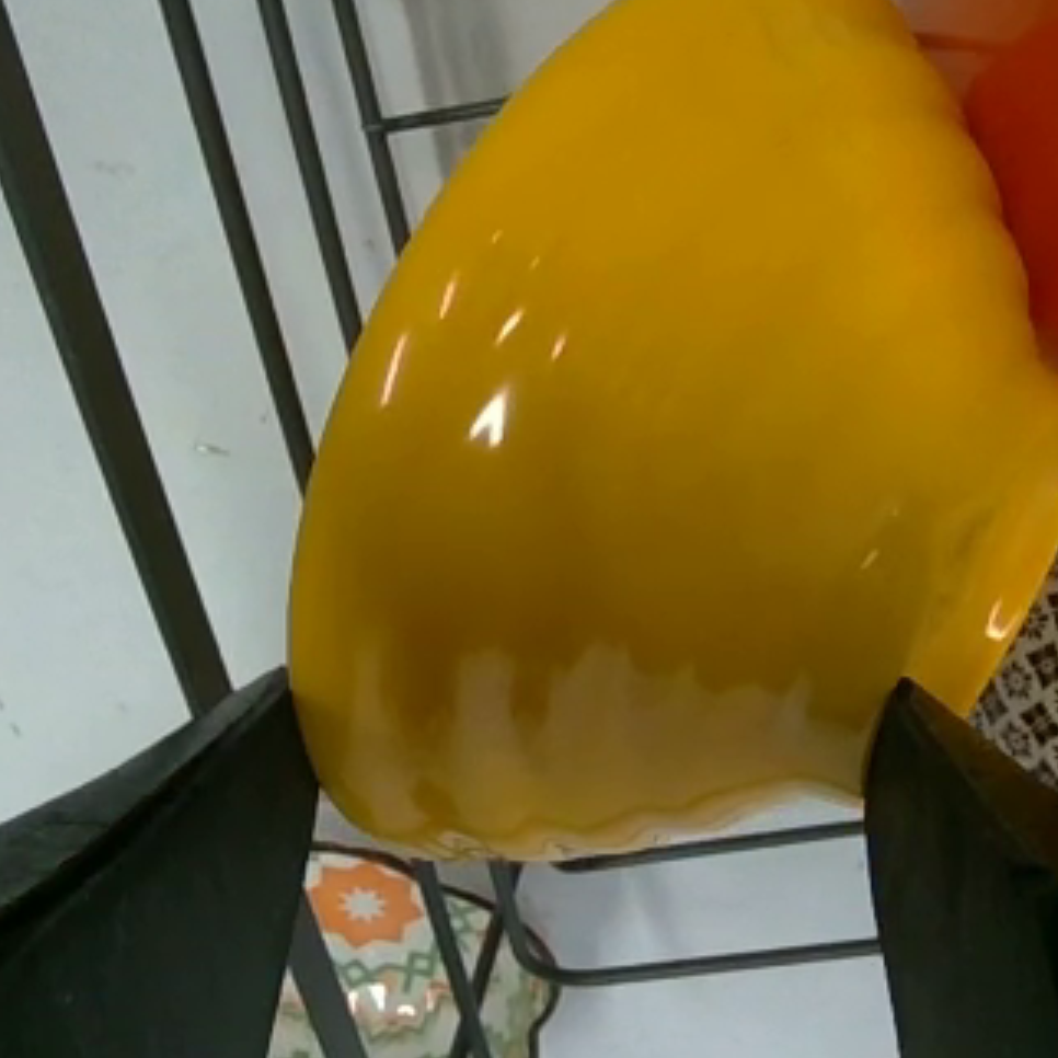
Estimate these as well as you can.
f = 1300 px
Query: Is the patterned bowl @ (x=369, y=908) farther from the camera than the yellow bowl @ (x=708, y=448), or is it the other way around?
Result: the patterned bowl
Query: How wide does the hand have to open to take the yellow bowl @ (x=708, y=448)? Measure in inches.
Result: about 3.4 in
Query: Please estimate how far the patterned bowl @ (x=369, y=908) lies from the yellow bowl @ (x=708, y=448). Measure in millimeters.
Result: about 231 mm
